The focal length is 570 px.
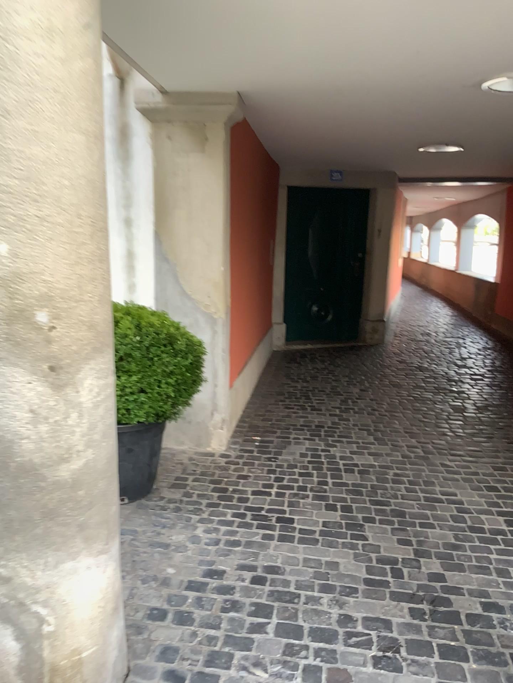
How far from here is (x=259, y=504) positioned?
2.96m

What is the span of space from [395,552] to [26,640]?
5.21 ft

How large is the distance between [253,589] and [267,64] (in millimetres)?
2275

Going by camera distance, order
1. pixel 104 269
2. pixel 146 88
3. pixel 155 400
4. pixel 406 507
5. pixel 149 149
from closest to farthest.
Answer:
pixel 104 269 < pixel 155 400 < pixel 406 507 < pixel 146 88 < pixel 149 149

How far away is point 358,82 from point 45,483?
2413 mm

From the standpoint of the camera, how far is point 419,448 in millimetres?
3760

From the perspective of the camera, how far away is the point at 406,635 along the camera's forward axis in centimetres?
205

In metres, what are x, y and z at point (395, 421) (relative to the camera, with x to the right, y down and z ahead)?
(1.02, 0.61, 4.25)

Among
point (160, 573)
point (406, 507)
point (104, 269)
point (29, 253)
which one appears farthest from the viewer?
point (406, 507)

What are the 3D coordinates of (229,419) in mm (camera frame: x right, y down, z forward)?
(-184, 528, 3803)

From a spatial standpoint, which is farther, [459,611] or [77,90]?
[459,611]

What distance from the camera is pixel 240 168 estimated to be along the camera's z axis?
485 cm

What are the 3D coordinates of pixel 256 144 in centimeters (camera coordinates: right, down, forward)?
(-1, -170, 499)

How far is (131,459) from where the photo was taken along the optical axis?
9.44ft

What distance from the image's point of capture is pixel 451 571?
2428 millimetres

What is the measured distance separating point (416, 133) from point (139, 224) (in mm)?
2259

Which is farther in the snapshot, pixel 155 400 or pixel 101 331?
pixel 155 400

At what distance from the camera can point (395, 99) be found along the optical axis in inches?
127

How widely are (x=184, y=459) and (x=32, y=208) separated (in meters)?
2.38

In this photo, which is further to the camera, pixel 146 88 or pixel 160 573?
pixel 146 88

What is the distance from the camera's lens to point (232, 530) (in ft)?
8.84

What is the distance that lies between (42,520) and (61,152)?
3.16ft

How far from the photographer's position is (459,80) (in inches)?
112
